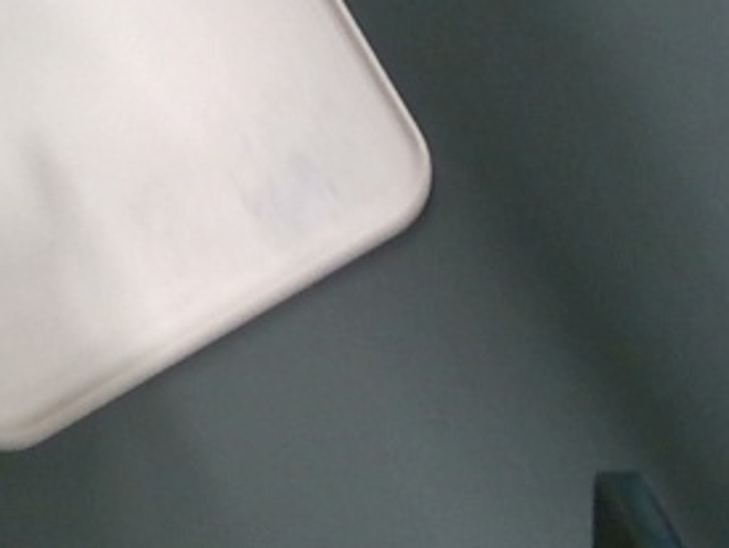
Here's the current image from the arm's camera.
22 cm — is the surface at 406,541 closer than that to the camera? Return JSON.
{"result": false}
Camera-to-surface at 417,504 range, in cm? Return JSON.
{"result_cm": 52.5}
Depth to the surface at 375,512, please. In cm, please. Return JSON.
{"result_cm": 52.5}
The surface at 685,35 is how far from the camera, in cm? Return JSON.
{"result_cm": 51.4}
